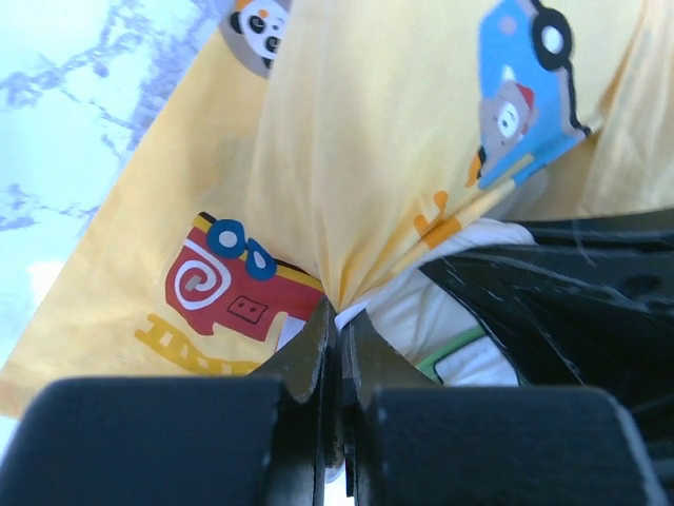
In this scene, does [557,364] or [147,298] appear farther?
[147,298]

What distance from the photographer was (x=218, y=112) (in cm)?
17.0

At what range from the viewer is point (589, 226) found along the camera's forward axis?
0.118 metres

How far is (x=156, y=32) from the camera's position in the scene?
0.183m

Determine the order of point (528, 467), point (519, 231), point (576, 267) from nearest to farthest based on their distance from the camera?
point (528, 467)
point (576, 267)
point (519, 231)

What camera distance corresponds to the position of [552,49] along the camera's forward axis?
0.134m

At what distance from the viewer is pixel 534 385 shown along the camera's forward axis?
0.139 metres

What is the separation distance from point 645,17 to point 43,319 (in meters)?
0.237

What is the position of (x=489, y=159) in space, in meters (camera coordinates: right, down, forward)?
(0.047, -0.031, 0.132)

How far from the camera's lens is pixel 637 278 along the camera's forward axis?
98 millimetres

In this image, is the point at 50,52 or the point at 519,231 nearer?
the point at 519,231

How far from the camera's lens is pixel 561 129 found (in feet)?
0.461

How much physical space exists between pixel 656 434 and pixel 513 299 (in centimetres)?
5.1

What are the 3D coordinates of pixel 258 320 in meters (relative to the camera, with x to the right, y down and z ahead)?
(-0.031, 0.024, 0.152)

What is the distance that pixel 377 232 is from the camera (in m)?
0.121

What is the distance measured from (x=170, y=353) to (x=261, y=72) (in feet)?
0.382

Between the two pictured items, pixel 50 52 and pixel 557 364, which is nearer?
pixel 557 364

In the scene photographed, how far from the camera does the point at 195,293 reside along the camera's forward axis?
0.154 meters

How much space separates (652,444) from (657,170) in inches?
4.02

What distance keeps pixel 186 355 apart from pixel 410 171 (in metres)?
0.106

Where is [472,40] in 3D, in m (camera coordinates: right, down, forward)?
(0.040, -0.066, 0.126)

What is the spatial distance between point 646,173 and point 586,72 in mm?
45

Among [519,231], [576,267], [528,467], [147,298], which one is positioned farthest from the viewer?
[147,298]
